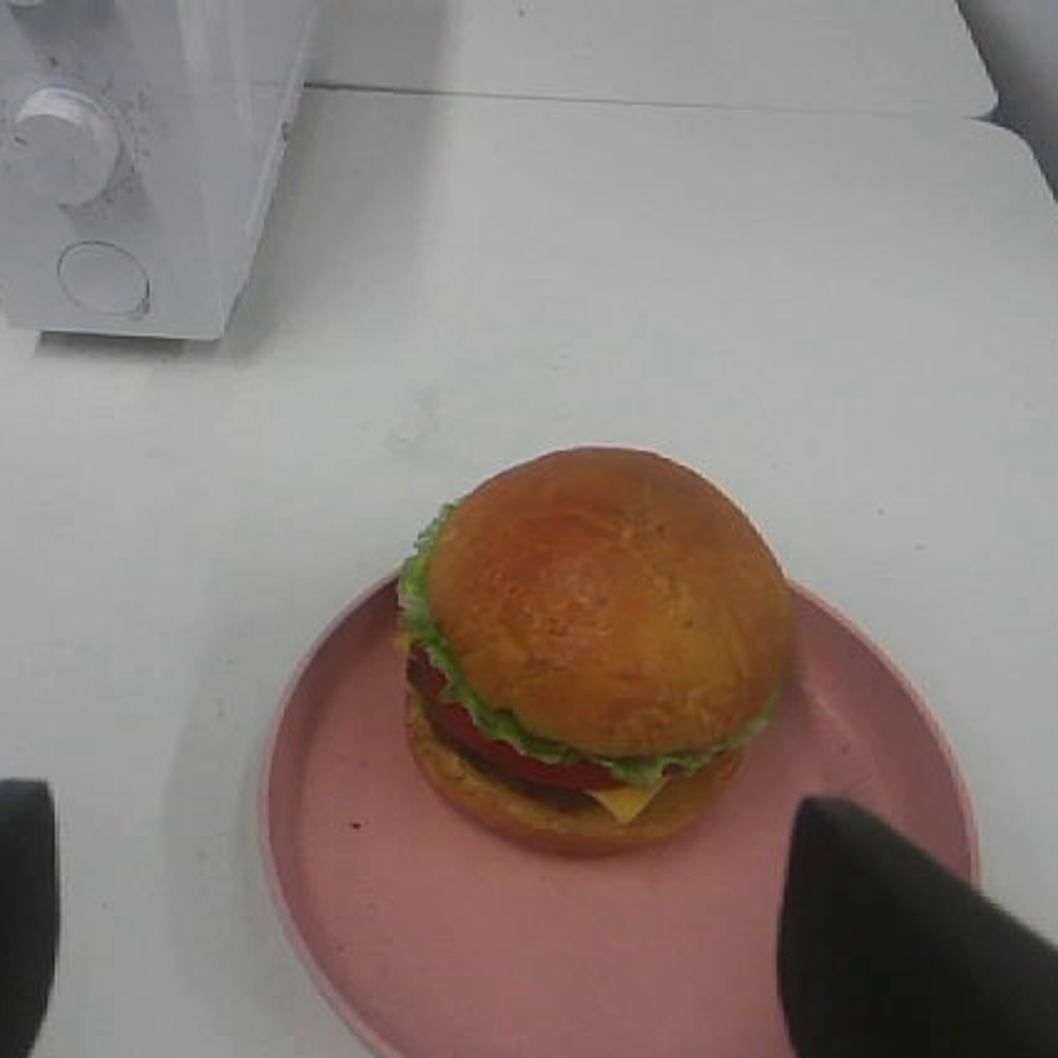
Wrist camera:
Operator: How wide do my fingers need to spread to hold the burger?
(A) 111mm
(B) 71mm
Robot: A
Operator: How far into the scene is the plate, counting from the camera?
(A) 345mm
(B) 219mm
Robot: A
Operator: What's the range from the camera to the burger?
(A) 331mm
(B) 187mm
Robot: A
